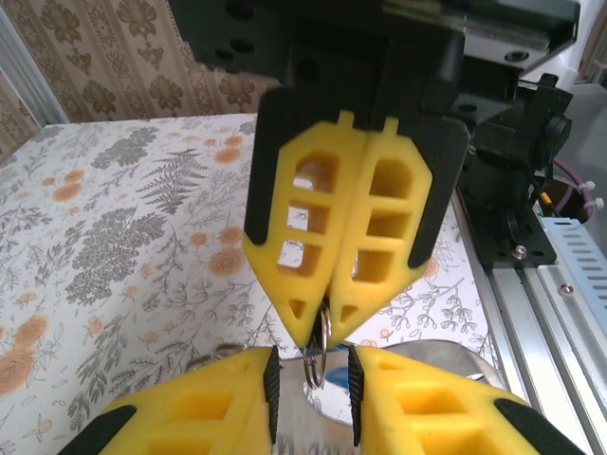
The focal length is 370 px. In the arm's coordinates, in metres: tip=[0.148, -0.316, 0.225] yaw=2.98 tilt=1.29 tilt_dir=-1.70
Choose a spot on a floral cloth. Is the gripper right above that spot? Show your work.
Floral cloth: pixel (127, 277)
Where the gripper would land: below the picture
Offset right in the picture: about -0.225 m
Offset up in the picture: about 0.219 m
Picture right, in the arm's axes = (cos(yaw), sin(yaw)) = (cos(2.98), sin(2.98)) = (-0.987, 0.161)
Picture up, in the arm's axes = (-sin(yaw), cos(yaw)) = (-0.161, -0.987)
Move = offset right * picture right + offset up * picture up = -0.225 * (-0.987, 0.161) + 0.219 * (-0.161, -0.987) = (0.187, -0.252) m
New position = tip + move = (0.148, -0.316) + (0.187, -0.252) = (0.335, -0.568) m
Length of the move = sqrt(0.187^2 + (-0.252)^2) = 0.314 m
Lined up (within 0.02 m)? 0.314 >= 0.02, so no
